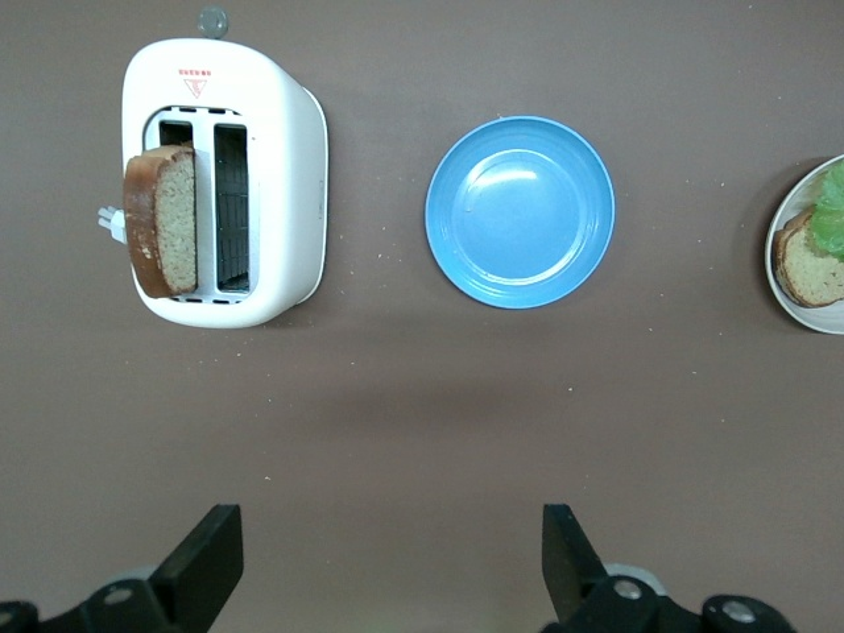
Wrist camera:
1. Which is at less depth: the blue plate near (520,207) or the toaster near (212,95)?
toaster
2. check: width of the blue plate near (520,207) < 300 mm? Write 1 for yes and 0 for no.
1
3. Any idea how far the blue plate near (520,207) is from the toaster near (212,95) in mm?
313
